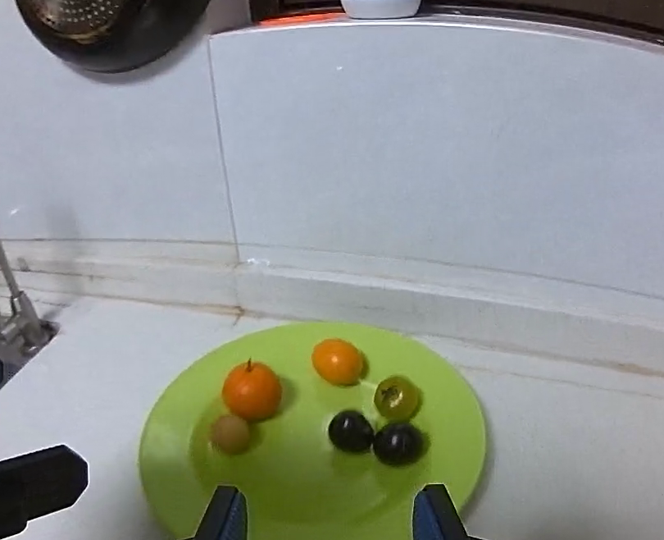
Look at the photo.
From where the picture was taken, point (x=121, y=117) is about 413 millimetres away.
When point (x=27, y=305) and point (x=403, y=183) are compared by distance to the camera, the closer is point (x=403, y=183).
As for point (x=129, y=374) and point (x=322, y=511), the farther away is point (x=129, y=374).
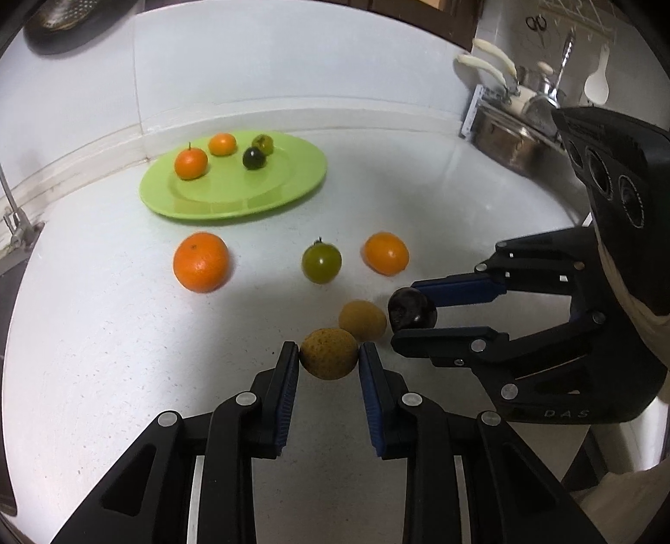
From where the picture was taken, point (x=200, y=424) is about 66 millimetres away.
When point (x=129, y=204) and point (x=132, y=326) are compared by distance to the camera, the closer is point (x=132, y=326).
As for point (x=171, y=397) and point (x=262, y=187), the farther away is point (x=262, y=187).
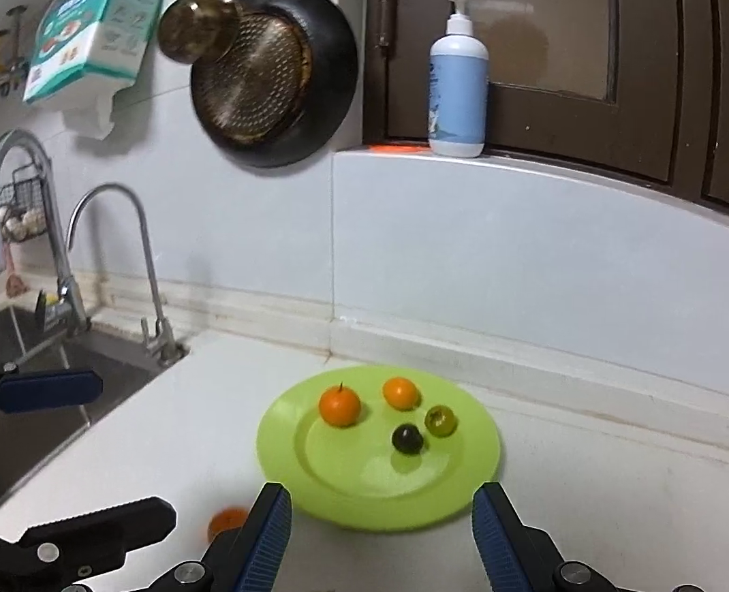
From where the picture was taken, point (x=577, y=505) is about 290 millimetres away.
When point (x=293, y=349) and point (x=371, y=541) are compared by distance to the camera, the closer is point (x=371, y=541).
As for point (x=328, y=172) and point (x=240, y=291), the farther away is point (x=240, y=291).
